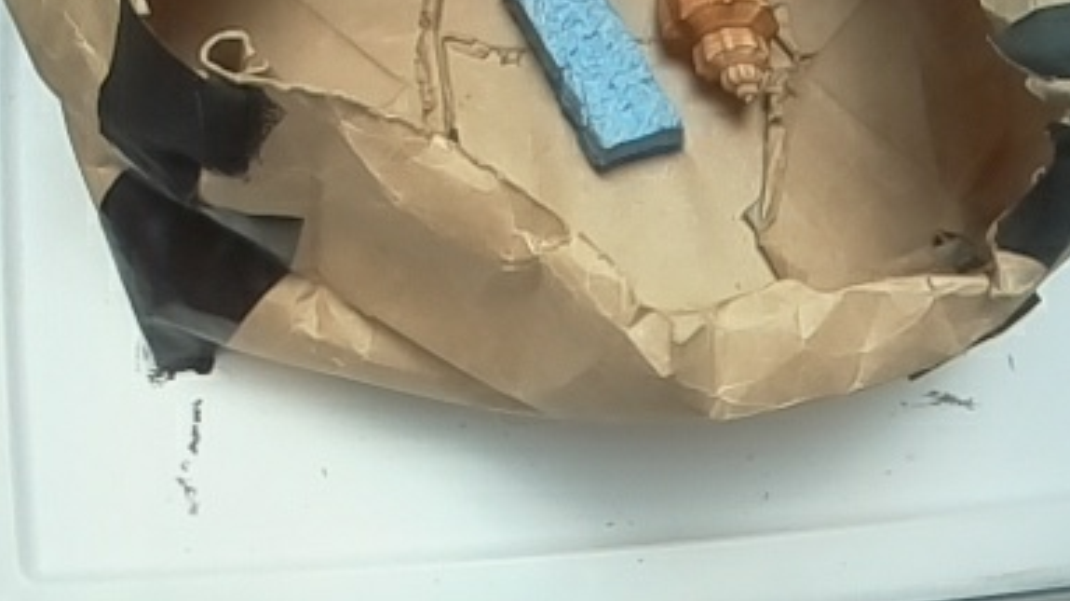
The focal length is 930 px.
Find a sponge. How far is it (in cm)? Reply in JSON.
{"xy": [590, 57], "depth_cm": 29.0}
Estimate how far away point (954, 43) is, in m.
0.274
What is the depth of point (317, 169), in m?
0.203
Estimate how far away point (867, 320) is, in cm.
19.9
